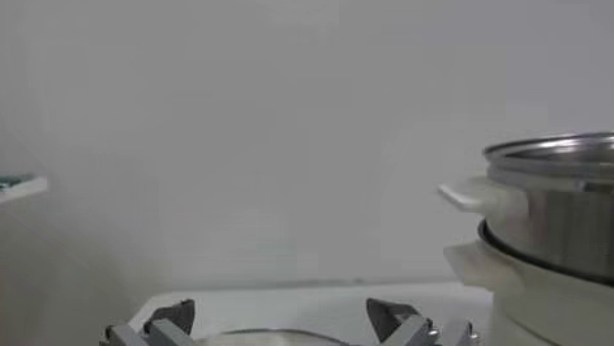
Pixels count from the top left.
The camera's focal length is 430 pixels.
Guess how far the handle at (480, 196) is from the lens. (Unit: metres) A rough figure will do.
0.32
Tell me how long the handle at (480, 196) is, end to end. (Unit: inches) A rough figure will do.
3
